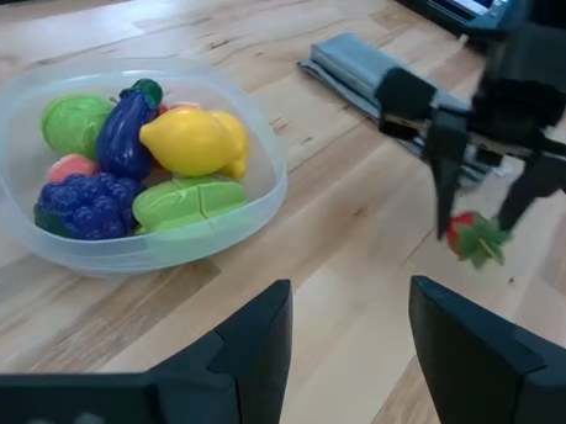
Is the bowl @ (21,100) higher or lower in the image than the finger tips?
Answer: Higher
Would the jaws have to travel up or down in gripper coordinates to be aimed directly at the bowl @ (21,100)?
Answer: Up
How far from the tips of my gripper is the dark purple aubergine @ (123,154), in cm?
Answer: Around 19.5 centimetres
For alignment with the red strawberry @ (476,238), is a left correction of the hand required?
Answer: No
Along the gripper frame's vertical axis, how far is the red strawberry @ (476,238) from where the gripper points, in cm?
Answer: 4.5 centimetres down
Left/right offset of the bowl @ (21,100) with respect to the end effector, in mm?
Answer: 201 millimetres left
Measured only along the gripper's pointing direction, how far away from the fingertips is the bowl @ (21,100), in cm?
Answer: Around 17.4 centimetres
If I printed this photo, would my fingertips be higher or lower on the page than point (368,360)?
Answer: Higher
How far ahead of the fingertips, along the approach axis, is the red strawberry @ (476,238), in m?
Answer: Around 0.157 metres
